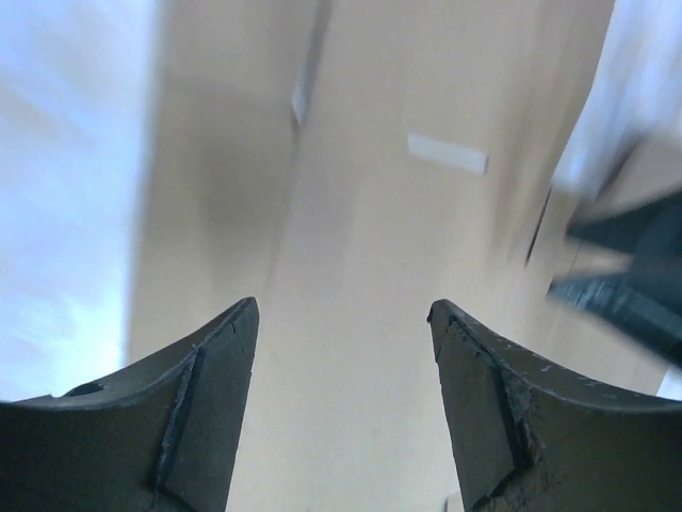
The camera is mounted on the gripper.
what is distance of the surface at (x=135, y=440) to the camera
About 6.5 centimetres
How far from the camera would you say the surface at (x=580, y=27) is?
About 25.4 centimetres
Tell me how far into the scene the surface at (x=394, y=234) sits, measured from the camera.
About 23.4 centimetres
What's the depth of the surface at (x=477, y=489) in this frame?
About 10.0 centimetres
